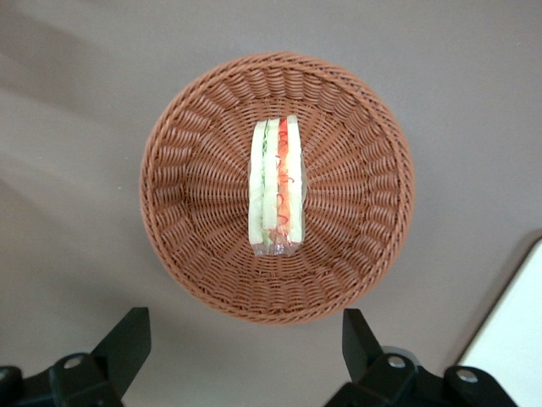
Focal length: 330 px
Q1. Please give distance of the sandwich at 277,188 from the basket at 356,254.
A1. approximately 15.0 cm

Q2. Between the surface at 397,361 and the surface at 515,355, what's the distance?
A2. approximately 46.0 cm

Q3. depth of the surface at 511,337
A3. approximately 43.0 cm

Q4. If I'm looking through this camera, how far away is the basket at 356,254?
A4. approximately 38.9 cm

